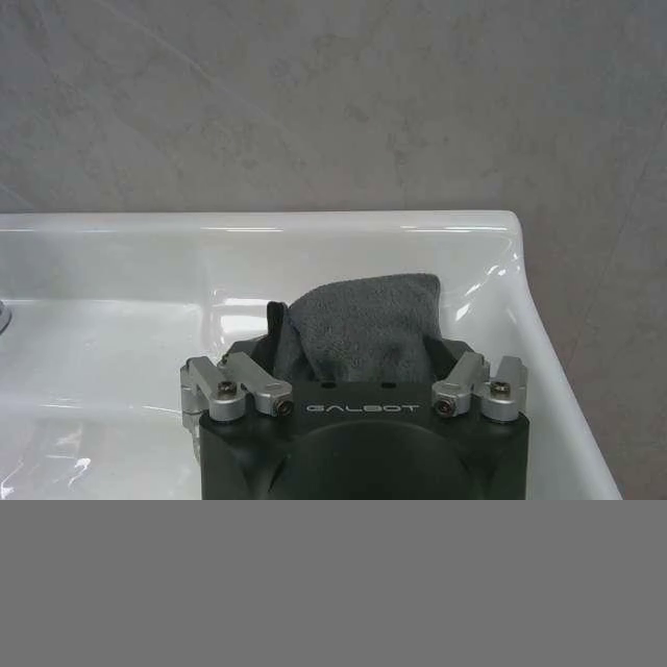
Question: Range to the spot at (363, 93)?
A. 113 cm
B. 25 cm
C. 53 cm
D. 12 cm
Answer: B. 25 cm

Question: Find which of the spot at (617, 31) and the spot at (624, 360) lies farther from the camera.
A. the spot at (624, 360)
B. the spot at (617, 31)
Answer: A. the spot at (624, 360)

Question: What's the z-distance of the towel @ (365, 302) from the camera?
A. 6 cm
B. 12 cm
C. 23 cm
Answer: C. 23 cm

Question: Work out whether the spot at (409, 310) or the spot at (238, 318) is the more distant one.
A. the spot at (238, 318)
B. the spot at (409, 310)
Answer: A. the spot at (238, 318)

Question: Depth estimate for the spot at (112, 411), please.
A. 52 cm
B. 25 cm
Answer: B. 25 cm

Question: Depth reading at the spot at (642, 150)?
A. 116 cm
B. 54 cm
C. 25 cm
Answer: C. 25 cm

